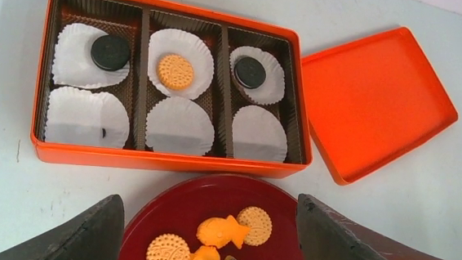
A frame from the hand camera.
Q1. Turned upside down by a half turn, would the image show the black cookie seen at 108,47 in its left half?
1. yes
2. no
A1. 2

Q2. Would cropping away the right half of this picture keep the black cookie in view?
1. no
2. yes
A2. 2

Q3. Which way does the orange box seen at 128,14 travel if it's shoved outward, away from the photo's middle, left or right?
1. right
2. left
A3. 2

